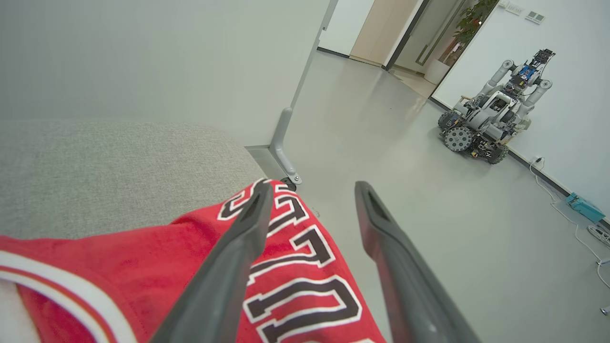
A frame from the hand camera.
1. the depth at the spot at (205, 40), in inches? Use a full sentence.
The depth of the spot at (205, 40) is 20.7 inches.
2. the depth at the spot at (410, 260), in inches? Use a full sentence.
The depth of the spot at (410, 260) is 2.7 inches.
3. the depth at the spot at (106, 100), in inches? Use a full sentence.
The depth of the spot at (106, 100) is 19.3 inches.
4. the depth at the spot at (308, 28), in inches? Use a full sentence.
The depth of the spot at (308, 28) is 25.6 inches.
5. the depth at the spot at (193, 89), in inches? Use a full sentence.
The depth of the spot at (193, 89) is 23.0 inches.
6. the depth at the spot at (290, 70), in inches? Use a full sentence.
The depth of the spot at (290, 70) is 28.1 inches.
